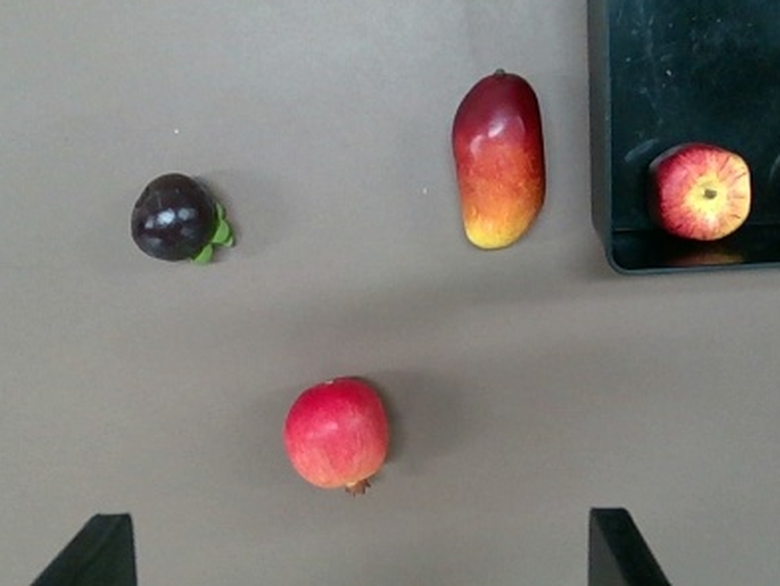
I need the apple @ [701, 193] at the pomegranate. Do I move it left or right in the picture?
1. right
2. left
2.
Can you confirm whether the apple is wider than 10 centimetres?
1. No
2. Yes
1.
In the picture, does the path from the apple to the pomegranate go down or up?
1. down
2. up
1.
